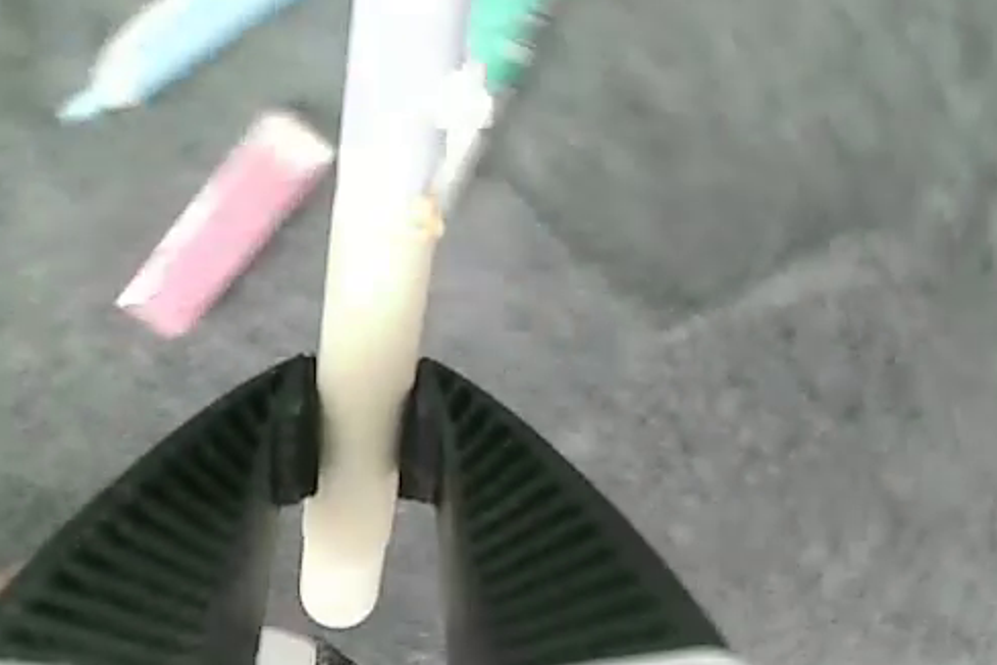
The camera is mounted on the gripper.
Which half of the photo could be discarded by mistake without losing the pink eraser, left or right?
[A] right
[B] left
Answer:
[A] right
To keep the pink eraser in view, which half of the photo should you cover, the left or right?
[A] right
[B] left
Answer:
[A] right
